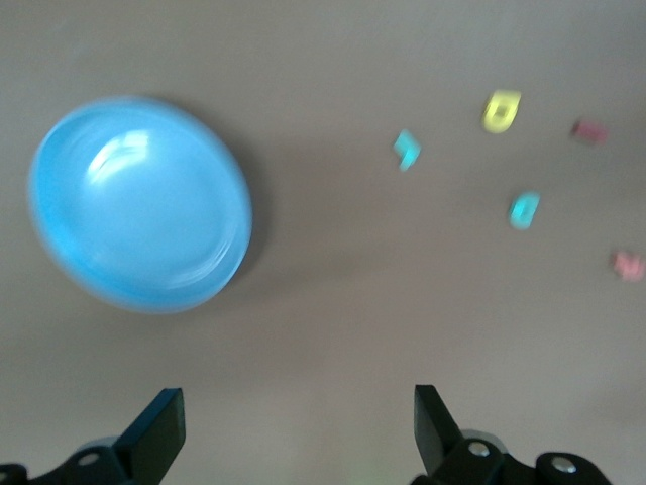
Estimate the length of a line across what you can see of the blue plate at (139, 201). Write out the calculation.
Actual size: about 20.0 cm
Opposite edges: (59, 122), (222, 286)
Size in pixels = sqrt((222 - 59)^2 + (286 - 122)^2) = 231 px
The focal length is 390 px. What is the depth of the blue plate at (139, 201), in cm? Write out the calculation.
Depth = focal length * actual size / size in pixels = 390 * 20.0 / 231 = 33.8 cm
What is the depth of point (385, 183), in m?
0.368
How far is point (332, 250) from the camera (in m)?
0.397
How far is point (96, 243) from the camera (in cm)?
38.9
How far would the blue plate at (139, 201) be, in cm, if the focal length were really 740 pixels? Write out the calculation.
Depth = focal length * actual size / size in pixels = 740 * 20.0 / 231 = 64.1 cm
